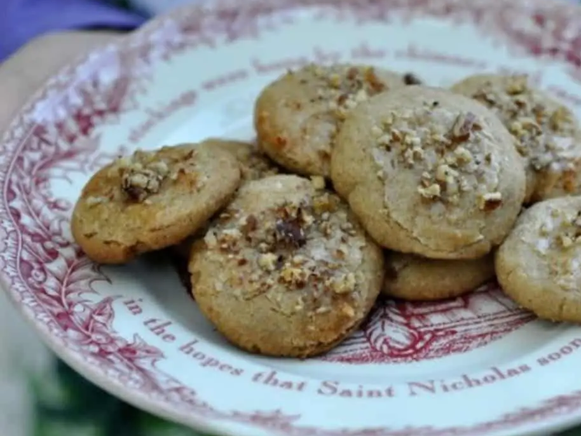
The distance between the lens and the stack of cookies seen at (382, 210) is forty-one centimetres.
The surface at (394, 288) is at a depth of forty-two centimetres.
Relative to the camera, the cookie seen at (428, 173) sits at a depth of forty-one centimetres.
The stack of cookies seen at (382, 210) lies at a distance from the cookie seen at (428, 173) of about two centimetres.
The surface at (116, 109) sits forty-nine centimetres from the camera.
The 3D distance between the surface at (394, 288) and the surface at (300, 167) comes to five centimetres.
